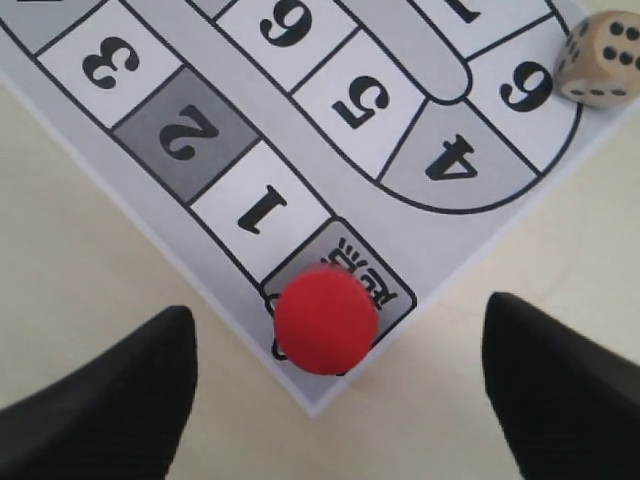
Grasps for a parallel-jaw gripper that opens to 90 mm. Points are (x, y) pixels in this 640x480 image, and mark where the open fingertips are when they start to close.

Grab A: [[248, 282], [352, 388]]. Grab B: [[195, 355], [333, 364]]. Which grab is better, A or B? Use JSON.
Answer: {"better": "A", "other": "finger_hits_object"}

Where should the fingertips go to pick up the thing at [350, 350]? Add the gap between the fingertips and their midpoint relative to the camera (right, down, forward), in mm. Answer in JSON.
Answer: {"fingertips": [[253, 316], [397, 301]], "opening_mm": 56, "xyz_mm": [2, 34, 191]}

